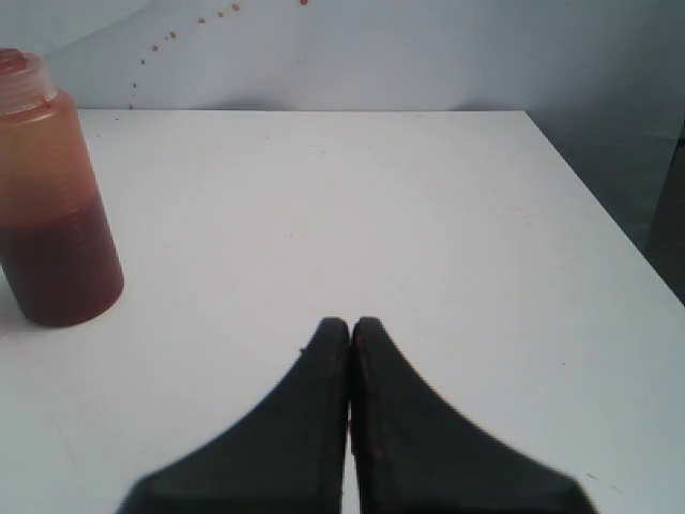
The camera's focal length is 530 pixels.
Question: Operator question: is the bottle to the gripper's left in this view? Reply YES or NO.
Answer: YES

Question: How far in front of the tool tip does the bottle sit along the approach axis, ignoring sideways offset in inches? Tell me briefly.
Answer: The bottle: 8.6 inches.

